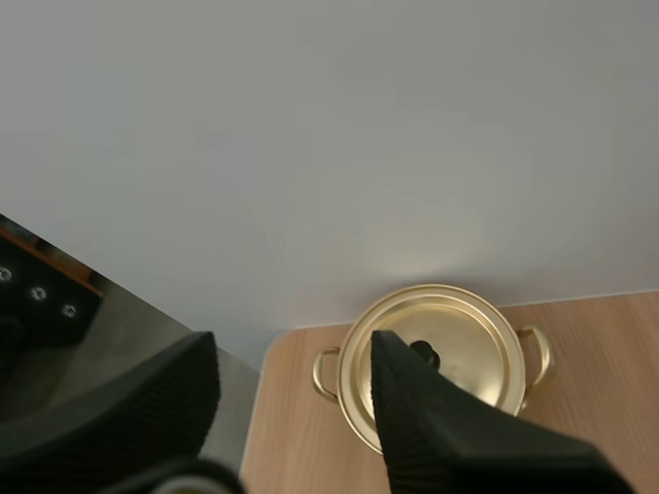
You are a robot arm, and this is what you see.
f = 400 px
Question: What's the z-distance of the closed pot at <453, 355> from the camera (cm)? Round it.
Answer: 36 cm.

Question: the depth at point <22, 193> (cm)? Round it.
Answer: About 37 cm.

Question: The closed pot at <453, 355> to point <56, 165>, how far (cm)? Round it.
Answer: I'd say 38 cm.

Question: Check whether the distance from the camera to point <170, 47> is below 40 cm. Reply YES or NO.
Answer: YES

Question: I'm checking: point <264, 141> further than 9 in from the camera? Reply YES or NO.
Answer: YES

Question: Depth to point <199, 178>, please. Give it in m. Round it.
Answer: Estimated at 0.33 m.

